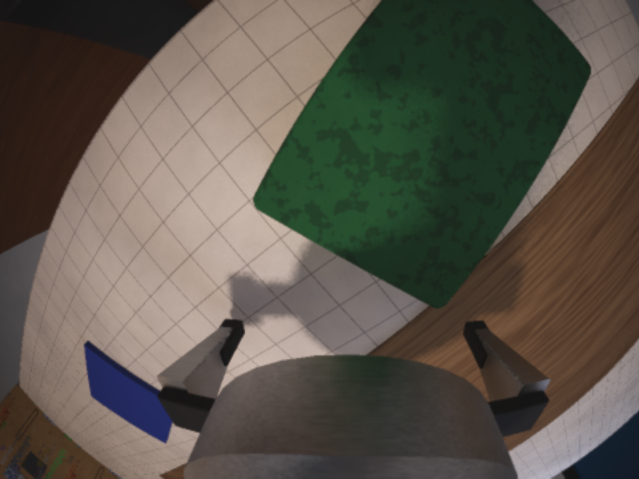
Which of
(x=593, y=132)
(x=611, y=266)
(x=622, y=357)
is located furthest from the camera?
(x=622, y=357)

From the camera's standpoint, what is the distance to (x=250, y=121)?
0.343 ft

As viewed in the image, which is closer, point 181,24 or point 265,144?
point 265,144

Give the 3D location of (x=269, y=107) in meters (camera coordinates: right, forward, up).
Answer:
(-0.021, 0.102, 0.051)

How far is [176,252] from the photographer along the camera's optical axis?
12.6cm

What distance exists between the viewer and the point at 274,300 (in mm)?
131

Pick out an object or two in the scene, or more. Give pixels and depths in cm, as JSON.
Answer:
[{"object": "sponge", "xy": [426, 139], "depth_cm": 6.5}, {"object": "tile", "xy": [125, 394], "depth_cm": 16.7}]

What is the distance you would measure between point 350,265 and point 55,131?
1.592ft

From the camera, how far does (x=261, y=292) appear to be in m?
0.130

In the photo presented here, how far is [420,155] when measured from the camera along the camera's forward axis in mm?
67

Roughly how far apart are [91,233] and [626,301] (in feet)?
1.203

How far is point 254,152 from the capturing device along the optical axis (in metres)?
0.109

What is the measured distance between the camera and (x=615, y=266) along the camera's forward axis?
112mm

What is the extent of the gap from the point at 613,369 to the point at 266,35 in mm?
376

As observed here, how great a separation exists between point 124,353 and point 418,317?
192mm

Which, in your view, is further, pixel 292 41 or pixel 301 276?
pixel 301 276

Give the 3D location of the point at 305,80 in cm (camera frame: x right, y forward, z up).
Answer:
(-0.7, 9.8, 6.1)

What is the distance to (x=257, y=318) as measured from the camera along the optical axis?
0.135m
